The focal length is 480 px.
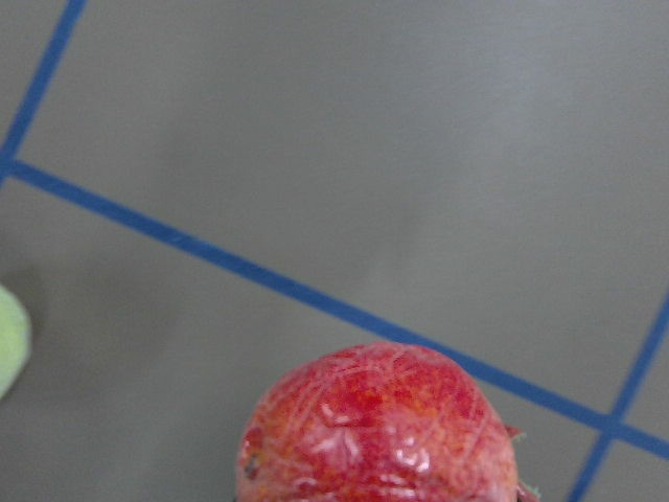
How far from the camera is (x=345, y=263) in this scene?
282 millimetres

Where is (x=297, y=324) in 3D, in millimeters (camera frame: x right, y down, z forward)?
(-22, 44, 281)

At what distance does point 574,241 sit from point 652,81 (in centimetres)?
10.6

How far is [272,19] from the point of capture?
0.909 ft

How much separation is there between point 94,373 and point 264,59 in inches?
8.09

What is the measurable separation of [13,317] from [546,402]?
30.0 cm

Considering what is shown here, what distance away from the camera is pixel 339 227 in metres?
0.281

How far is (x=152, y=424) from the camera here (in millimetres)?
278

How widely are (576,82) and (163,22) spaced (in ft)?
0.795

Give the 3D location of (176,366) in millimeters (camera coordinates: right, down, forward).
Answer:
(-91, 68, 278)

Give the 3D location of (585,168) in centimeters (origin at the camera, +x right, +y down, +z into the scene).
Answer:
(14.9, -4.8, 28.5)

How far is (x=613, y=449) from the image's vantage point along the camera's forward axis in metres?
0.291

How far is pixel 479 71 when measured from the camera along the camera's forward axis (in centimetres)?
28.2

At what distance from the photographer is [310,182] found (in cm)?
28.0

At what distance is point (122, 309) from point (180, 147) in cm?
9.8

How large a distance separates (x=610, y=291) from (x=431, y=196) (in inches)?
4.82

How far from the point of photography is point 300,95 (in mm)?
279

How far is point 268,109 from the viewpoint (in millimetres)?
278
